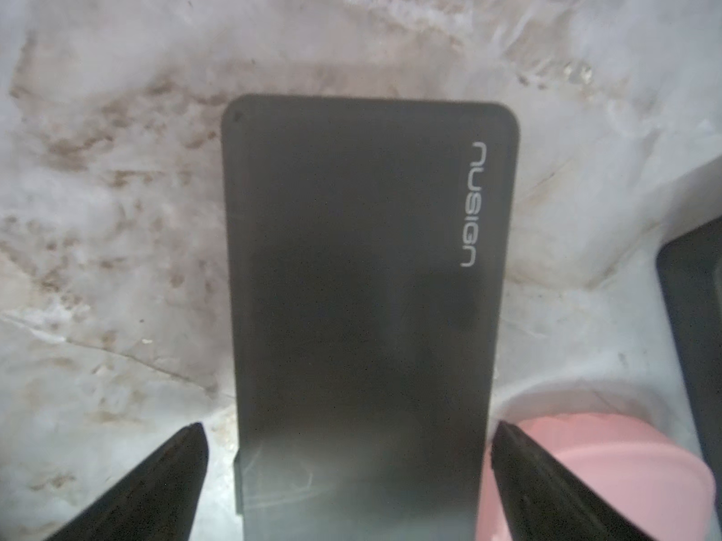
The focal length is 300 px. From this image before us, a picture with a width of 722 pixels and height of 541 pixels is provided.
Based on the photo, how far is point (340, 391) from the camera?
0.260ft

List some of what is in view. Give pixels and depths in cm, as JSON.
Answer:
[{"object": "black pencil case", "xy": [369, 281], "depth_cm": 7.4}]

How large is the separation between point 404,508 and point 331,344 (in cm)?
5.2

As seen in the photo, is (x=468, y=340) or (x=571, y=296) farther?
(x=571, y=296)

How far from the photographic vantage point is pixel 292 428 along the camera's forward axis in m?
0.080

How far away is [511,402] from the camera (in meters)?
0.114

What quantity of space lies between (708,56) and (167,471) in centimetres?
19.2

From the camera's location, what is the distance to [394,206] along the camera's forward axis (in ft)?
0.234

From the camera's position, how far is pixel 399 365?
7.9 centimetres

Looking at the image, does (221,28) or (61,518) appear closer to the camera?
(221,28)

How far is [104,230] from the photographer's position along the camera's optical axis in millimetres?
91

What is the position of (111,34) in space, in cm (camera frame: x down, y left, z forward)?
(-6.1, 7.0, 8.1)

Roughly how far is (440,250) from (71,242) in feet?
0.360

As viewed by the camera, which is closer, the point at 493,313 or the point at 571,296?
the point at 493,313

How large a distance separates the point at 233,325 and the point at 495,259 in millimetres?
66

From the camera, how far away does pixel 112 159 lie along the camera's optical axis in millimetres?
87

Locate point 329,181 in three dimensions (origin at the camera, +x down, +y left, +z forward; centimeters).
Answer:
(-1.9, 0.7, 6.9)

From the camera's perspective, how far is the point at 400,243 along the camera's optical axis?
7.3 centimetres
